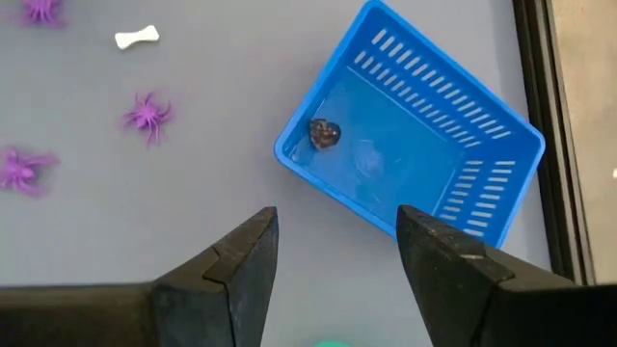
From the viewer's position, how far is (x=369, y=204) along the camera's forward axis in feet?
0.76

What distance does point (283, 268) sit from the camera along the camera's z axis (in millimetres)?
214

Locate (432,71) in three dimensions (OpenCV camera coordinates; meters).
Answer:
(0.082, -0.067, 0.204)

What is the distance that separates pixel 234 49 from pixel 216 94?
0.115 ft

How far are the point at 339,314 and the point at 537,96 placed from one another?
0.25m

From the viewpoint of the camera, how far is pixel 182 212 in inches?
7.85

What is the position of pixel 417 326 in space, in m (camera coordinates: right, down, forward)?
(0.084, 0.116, 0.237)

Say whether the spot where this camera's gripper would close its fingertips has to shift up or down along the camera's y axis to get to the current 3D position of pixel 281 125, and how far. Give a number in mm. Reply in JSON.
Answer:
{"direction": "up", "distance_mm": 53}

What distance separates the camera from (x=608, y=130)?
1.45 meters

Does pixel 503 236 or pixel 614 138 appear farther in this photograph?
pixel 614 138

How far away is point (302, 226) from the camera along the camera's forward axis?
0.22 meters

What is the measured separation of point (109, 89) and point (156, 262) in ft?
0.37

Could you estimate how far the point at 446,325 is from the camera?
76mm

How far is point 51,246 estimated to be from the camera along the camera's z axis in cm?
17.9

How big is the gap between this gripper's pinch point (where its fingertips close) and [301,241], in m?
0.11

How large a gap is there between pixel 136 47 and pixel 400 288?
0.816 feet

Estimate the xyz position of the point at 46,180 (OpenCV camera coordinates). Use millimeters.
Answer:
(-153, 4, 181)

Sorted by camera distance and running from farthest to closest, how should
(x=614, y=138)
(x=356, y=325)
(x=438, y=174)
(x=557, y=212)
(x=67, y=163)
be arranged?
(x=614, y=138) > (x=557, y=212) > (x=438, y=174) > (x=356, y=325) > (x=67, y=163)

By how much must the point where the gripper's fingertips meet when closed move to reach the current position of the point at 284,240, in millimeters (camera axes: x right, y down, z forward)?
(-26, 27, 106)

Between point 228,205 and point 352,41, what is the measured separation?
0.427 ft

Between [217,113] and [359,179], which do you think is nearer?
[217,113]

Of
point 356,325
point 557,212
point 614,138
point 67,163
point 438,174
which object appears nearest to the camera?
point 67,163

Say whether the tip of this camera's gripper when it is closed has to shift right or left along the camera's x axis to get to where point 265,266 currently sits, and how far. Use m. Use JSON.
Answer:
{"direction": "left", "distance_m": 0.022}

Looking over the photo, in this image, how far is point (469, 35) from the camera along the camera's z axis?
0.882 feet

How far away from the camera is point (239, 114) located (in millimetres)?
213

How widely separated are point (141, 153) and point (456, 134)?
0.744ft
